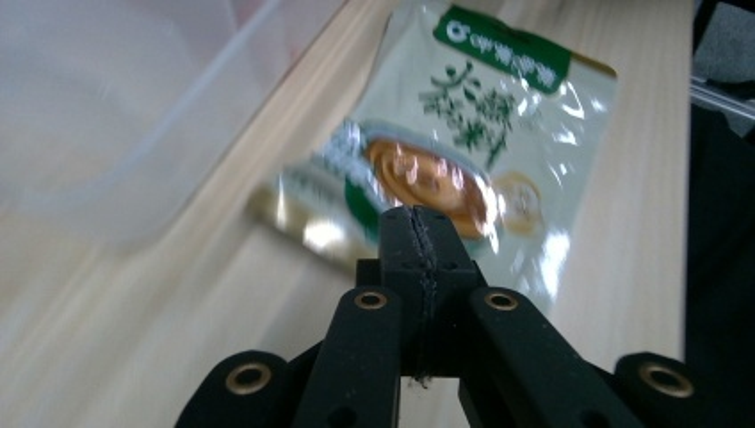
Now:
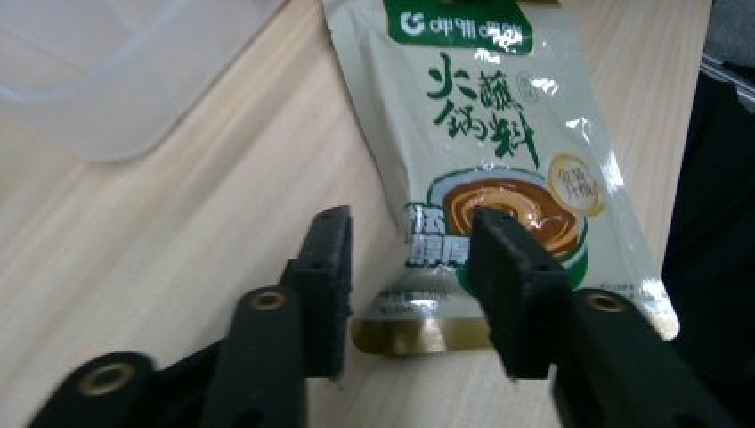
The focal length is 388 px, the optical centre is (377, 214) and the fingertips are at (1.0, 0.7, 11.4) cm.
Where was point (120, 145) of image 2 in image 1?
[133, 231]
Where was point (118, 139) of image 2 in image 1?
[132, 226]
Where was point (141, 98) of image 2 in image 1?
[155, 185]
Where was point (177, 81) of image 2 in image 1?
[189, 162]
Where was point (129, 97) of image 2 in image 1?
[144, 186]
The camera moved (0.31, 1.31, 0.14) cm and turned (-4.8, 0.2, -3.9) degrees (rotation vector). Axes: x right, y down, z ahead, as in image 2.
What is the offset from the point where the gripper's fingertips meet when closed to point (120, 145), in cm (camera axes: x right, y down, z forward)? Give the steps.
Match in image 1: (133, 231)
Lens distortion: small
Without the rotation = (133, 231) rotated by (4.8, -0.2, 3.9) degrees = (131, 182)
Parallax in y = 182 - 145 = 37 px
Pixels from centre = 182 - 214 = -32 px
Depth = (focal length × move down - pixels from centre × move ahead) / parallax = (388 × 1.31 - (-32) × 0.14) / 37 = (508.28 - (-4.48)) / 37 = 512.76 / 37 = 13.9 cm
Right of the camera ≈ -9.4 cm
Down from the camera ≈ -2.5 cm
Offset = (right, down, depth) - fingertips = (-9.4, -2.5, 13.9) - (1.0, 0.7, 11.4) = (-10.4, -3.2, 2.5) cm
Between the fingers? no
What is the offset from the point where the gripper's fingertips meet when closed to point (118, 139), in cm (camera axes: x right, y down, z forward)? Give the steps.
Match in image 1: (132, 226)
Lens distortion: small
Without the rotation = (132, 226) rotated by (4.8, -0.2, 3.9) degrees = (130, 177)
Parallax in y = 177 - 139 = 38 px
Pixels from centre = 177 - 214 = -37 px
Depth = (focal length × move down - pixels from centre × move ahead) / parallax = (388 × 1.31 - (-37) × 0.14) / 38 = (508.28 - (-5.18)) / 38 = 513.46 / 38 = 13.5 cm
Right of the camera = (x - centre x) × depth / focal length = (118 - 377) × 13.5 / 388 = -9.0 cm
Down from the camera = (y - centre y) × depth / focal length = (139 - 214) × 13.5 / 388 = -2.6 cm
Offset = (right, down, depth) - fingertips = (-9.0, -2.6, 13.5) - (1.0, 0.7, 11.4) = (-10.0, -3.3, 2.1) cm
Between the fingers? no
